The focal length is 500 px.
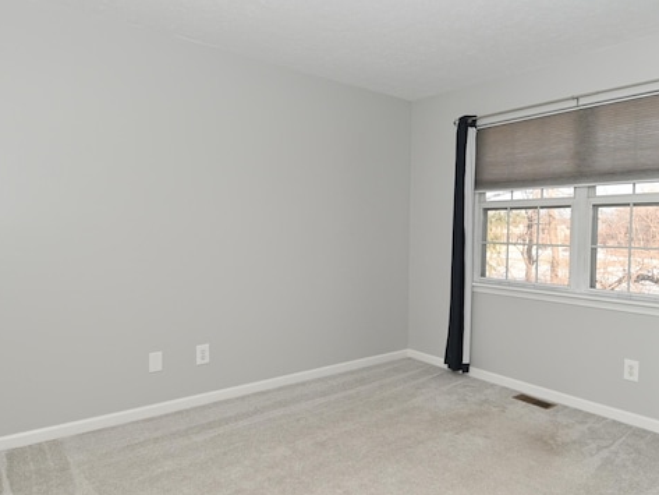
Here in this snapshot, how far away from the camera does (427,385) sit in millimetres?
3919

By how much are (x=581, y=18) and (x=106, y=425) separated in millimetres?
3744

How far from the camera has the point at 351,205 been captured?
4339mm

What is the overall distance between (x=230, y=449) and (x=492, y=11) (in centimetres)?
287

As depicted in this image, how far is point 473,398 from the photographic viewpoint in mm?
3616

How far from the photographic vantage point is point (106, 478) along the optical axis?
99.8 inches

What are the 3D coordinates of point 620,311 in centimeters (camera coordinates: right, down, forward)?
(194, 43, 319)

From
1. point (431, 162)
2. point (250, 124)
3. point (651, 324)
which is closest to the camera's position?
point (651, 324)

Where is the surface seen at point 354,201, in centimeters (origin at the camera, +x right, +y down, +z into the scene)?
(23, -40, 435)

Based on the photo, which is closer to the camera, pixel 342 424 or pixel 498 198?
pixel 342 424

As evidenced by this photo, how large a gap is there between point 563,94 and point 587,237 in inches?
41.3

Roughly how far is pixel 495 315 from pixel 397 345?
3.52 feet

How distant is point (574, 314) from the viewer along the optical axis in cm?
347

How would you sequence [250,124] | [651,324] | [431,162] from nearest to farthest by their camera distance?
1. [651,324]
2. [250,124]
3. [431,162]

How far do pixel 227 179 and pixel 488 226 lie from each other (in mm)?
2175

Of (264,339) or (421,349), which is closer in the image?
(264,339)

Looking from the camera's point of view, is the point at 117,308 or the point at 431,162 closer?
the point at 117,308

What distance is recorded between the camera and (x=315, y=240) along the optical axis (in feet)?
13.6

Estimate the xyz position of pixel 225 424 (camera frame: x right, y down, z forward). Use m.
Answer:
(-0.65, 1.11, 3.20)

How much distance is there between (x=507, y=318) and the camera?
392cm

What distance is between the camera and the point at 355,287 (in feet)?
14.5

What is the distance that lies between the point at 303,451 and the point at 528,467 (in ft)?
4.00

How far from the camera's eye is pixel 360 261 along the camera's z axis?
442 centimetres
